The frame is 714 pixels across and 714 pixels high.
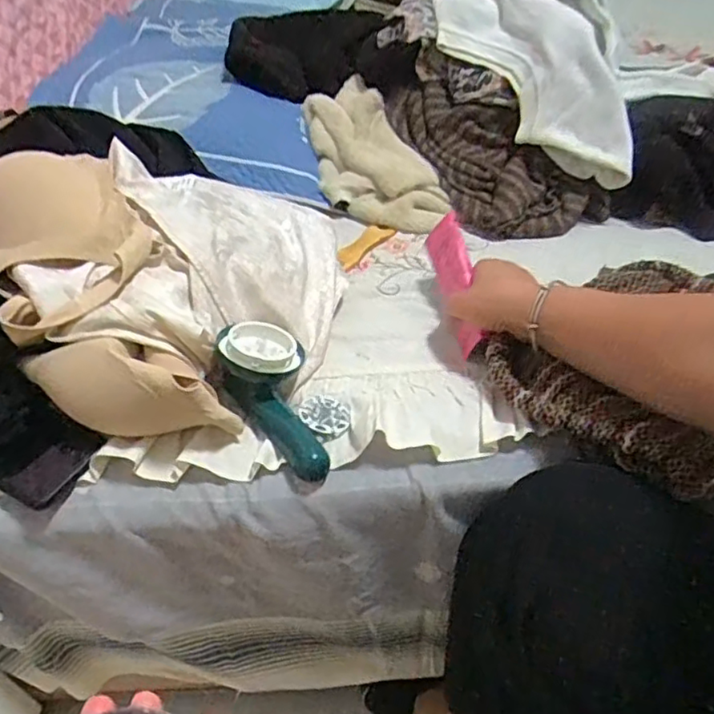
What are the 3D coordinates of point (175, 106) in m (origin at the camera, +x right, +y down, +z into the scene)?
(-0.237, -0.327, 0.861)

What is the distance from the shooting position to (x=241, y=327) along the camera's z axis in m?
0.562

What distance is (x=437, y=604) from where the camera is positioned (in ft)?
1.995

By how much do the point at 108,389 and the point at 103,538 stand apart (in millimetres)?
128

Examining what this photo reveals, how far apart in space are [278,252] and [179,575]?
31.0cm

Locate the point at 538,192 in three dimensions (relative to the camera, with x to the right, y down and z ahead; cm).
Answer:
(23.4, -21.1, 82.7)

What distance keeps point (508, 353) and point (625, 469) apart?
0.469ft

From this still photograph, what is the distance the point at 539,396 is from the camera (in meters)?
0.519

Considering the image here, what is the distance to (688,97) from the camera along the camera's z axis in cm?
91.8

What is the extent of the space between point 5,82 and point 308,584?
0.818 meters

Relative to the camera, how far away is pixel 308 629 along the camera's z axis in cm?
63.0

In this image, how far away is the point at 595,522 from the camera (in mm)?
509

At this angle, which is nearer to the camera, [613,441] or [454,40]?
[613,441]

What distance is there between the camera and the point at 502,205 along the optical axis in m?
0.804

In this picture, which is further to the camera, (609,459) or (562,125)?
(562,125)

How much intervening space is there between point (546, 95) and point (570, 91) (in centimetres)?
2.9

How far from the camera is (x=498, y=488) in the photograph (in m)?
0.518

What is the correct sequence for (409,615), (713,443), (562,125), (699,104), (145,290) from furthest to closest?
(699,104)
(562,125)
(409,615)
(145,290)
(713,443)

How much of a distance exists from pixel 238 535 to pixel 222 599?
0.109 metres

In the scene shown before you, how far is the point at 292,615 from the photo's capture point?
61.3 cm

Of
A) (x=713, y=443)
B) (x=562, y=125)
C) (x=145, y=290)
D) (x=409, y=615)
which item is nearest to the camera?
(x=713, y=443)

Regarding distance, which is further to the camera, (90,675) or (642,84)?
(642,84)

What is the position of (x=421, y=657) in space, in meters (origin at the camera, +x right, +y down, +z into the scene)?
(0.069, 0.326, 0.673)
